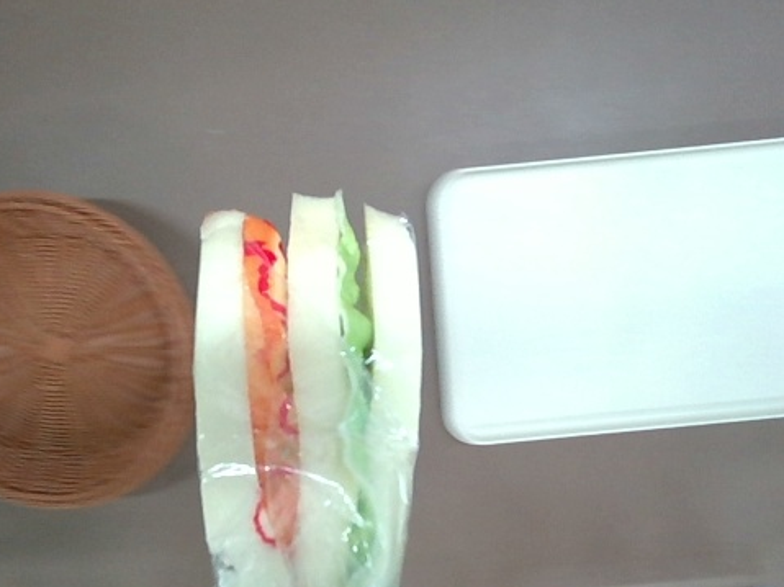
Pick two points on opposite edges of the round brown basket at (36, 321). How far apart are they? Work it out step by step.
Actual size ≈ 28.8 cm
Opposite edges: (36, 193), (36, 504)
Size in the image = 504 - 193 = 311 px
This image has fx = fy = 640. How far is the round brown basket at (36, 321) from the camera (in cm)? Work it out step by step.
Depth = focal length * actual size / size in the image = 640 * 28.8 / 311 = 59.3 cm
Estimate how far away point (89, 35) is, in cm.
56.4
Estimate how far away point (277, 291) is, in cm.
11.8
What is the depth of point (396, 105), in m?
0.573
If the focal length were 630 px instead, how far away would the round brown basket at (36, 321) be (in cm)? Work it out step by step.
Depth = focal length * actual size / size in the image = 630 * 28.8 / 311 = 58.3 cm
